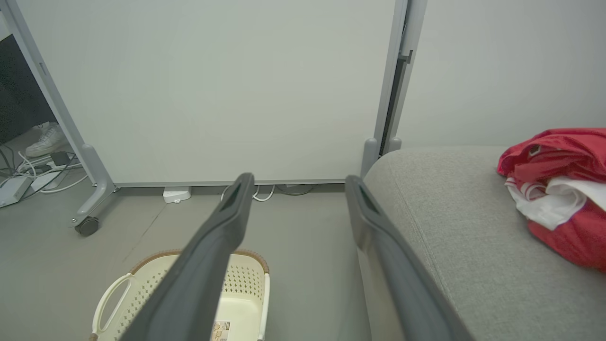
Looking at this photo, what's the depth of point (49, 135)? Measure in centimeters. It's 118.3 centimeters away.
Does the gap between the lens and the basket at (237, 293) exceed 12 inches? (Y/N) Y
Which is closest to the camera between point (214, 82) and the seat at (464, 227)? The seat at (464, 227) is nearer.
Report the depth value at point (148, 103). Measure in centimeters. It's about 67.5 centimeters away.
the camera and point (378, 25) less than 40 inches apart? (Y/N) Y
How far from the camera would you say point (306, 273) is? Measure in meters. The camera is 0.621 meters from point (306, 273).
